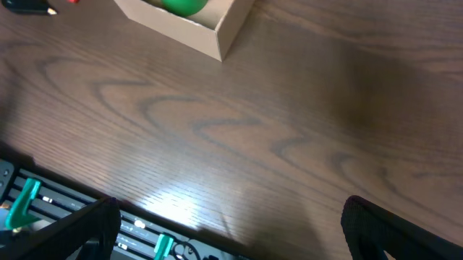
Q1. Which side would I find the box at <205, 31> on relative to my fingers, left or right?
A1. Left

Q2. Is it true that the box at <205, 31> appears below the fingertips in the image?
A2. No

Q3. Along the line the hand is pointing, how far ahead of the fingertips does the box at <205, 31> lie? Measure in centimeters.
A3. 26.8 centimeters

